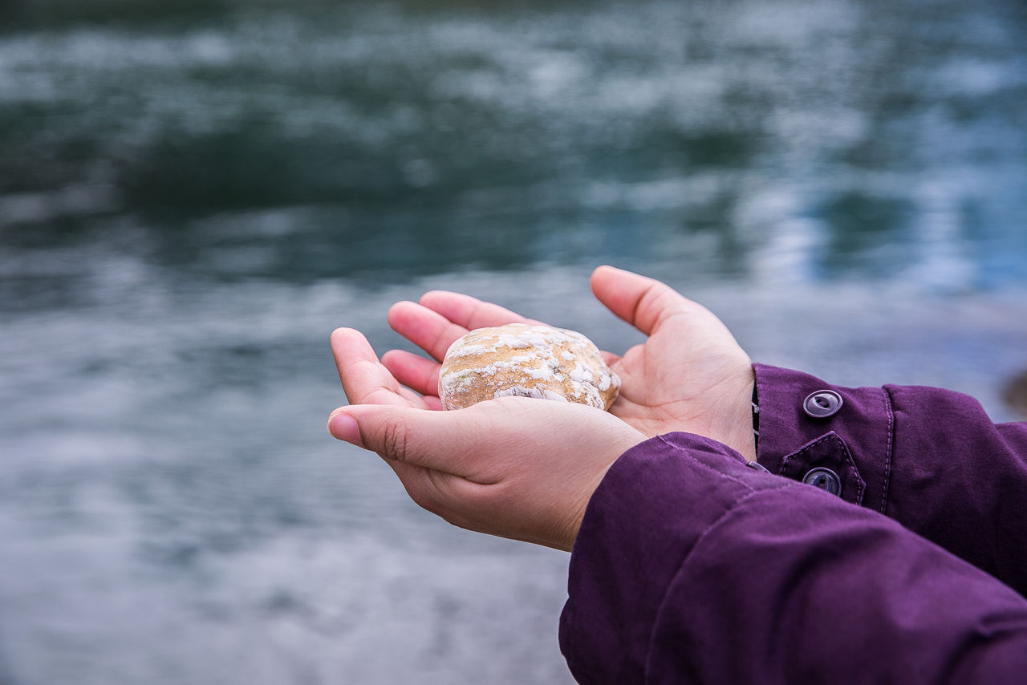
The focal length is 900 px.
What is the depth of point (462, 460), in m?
0.339
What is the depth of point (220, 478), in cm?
60.4
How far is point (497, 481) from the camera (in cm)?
33.9
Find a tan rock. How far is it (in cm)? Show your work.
Pixel: (525, 366)
Endpoints: (443, 365), (619, 379)
Span in the image = √((619 − 443)² + (379 − 365)²) = 177 px
Physical span ≈ 8.2 cm
Depth = focal length × physical span ÷ span in the image = 900 × 8.2 ÷ 177 = 41.7 cm
